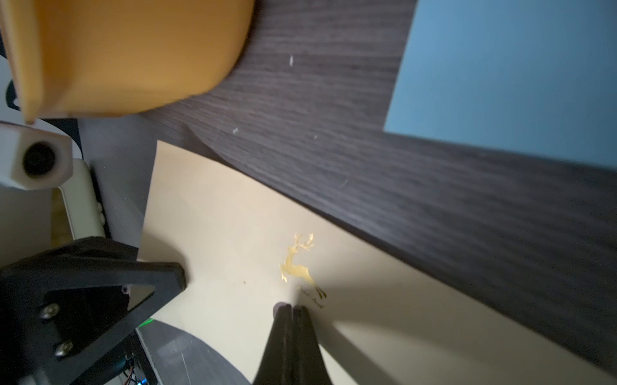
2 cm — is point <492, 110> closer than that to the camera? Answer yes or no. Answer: no
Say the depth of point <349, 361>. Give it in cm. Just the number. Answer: 8.2
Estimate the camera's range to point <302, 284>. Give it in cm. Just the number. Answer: 8.9
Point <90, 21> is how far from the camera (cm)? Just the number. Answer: 5.5
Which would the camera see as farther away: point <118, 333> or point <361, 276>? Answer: point <118, 333>
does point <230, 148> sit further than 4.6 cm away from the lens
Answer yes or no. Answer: yes
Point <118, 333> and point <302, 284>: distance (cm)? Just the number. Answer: 11.7
